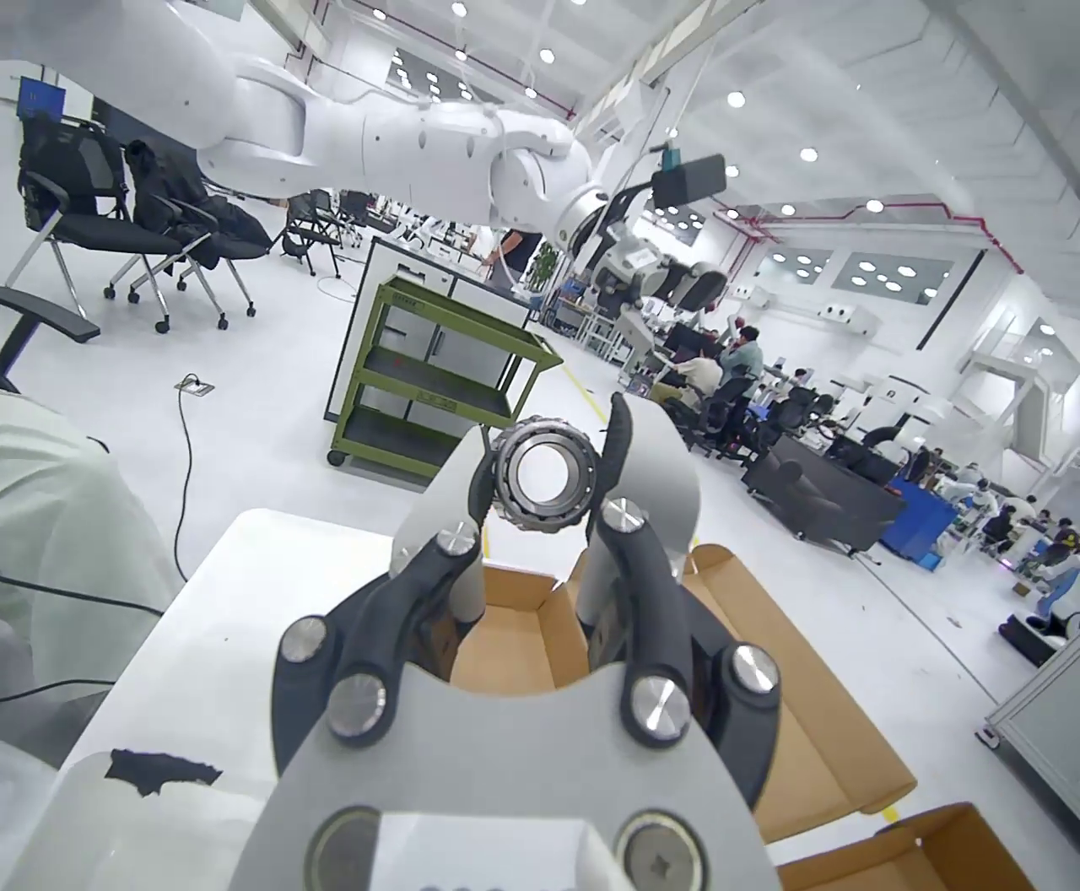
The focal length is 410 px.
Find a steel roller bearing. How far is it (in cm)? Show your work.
Position in the image: (568, 509)
Opposite edges: (537, 530), (549, 418)
Apparent size = √((549 - 537)² + (530 - 418)²) = 113 px
Actual size ≈ 3.3 cm
Depth = focal length · actual size / apparent size = 410 · 3.3 / 113 = 12.0 cm
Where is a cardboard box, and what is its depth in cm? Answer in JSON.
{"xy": [834, 765], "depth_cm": 35.9}
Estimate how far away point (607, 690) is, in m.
0.06
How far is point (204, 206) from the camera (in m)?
2.08
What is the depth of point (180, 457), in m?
1.34
